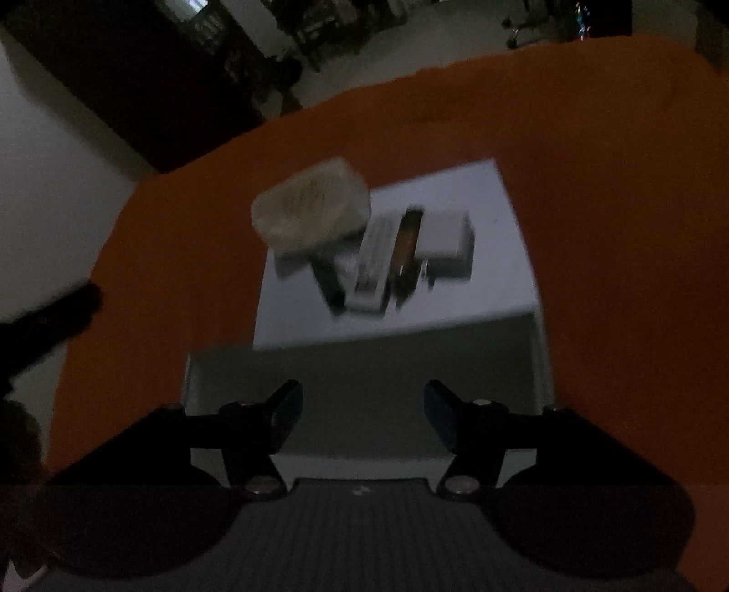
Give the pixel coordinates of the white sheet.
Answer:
[492,292]

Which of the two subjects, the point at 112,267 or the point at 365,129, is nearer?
the point at 365,129

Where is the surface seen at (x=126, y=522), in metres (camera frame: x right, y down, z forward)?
(-0.041, 0.035, 0.038)

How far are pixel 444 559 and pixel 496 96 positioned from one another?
673 mm

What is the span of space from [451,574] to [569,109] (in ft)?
2.10

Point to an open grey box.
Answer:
(365, 364)

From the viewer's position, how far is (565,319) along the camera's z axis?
33.7 cm

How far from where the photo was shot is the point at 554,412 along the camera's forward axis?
89 millimetres

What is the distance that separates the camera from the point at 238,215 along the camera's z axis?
668mm

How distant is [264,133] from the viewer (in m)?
0.78

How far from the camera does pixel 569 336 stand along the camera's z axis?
329 millimetres

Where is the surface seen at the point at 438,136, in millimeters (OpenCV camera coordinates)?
(116, -308, 515)

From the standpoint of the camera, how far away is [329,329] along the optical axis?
416mm

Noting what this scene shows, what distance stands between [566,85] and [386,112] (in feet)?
1.21

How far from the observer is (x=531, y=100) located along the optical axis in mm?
462

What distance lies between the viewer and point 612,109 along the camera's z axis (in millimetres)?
388

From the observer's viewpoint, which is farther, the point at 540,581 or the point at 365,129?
the point at 365,129

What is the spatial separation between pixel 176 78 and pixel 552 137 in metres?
1.54

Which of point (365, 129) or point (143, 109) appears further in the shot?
point (143, 109)
